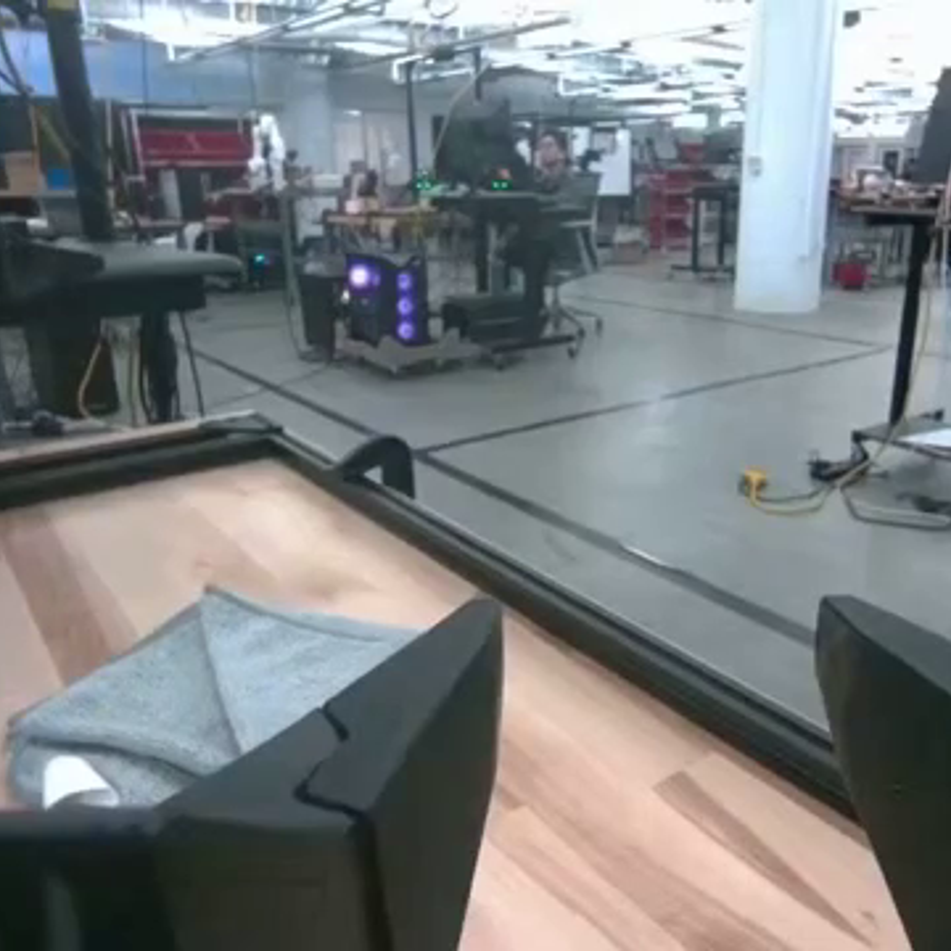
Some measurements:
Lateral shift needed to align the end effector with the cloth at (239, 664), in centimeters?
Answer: 18.0 to the left
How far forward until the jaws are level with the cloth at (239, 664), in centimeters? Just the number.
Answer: 26.9
